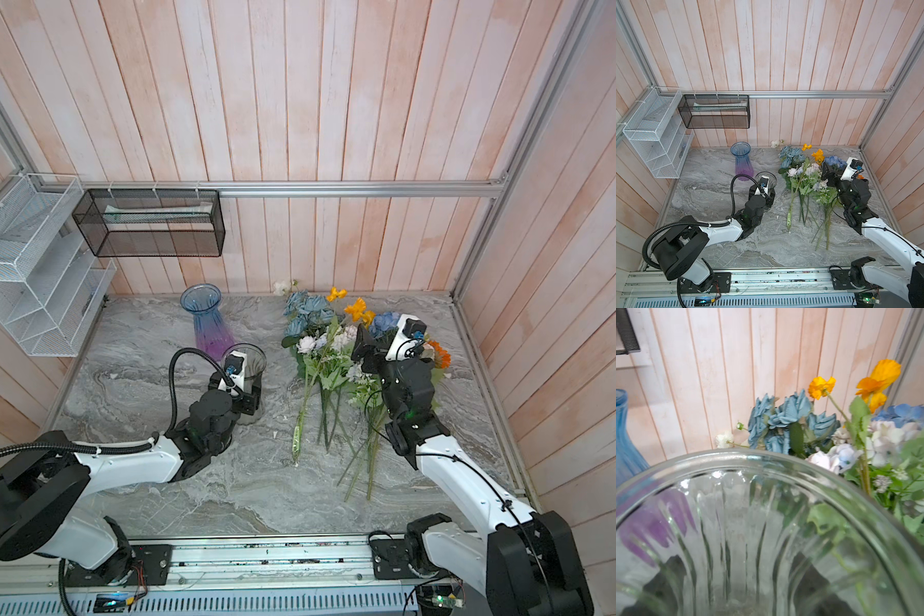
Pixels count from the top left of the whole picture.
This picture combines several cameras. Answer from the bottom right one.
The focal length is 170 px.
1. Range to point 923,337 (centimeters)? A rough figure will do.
61 centimeters
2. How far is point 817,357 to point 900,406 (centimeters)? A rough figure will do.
27 centimeters
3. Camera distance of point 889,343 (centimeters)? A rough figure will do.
62 centimeters
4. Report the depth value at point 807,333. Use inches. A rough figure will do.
19 inches
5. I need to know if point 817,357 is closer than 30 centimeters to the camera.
No
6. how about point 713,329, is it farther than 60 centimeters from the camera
No
